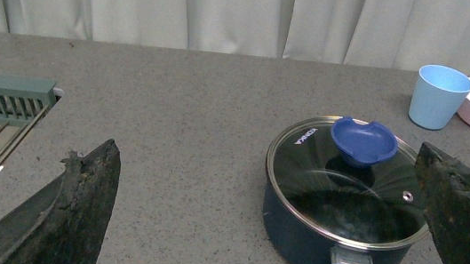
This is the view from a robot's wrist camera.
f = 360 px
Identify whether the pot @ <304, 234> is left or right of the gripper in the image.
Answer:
Right, no doubt.
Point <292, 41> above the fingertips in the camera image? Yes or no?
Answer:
Yes.
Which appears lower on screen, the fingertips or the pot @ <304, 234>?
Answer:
The pot @ <304, 234> is lower in the image.
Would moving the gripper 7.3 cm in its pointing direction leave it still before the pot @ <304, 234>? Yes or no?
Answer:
Yes.
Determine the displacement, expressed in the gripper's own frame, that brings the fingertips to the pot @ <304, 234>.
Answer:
You'd move 5.4 cm to the right, 20.4 cm down and 12.9 cm forward.
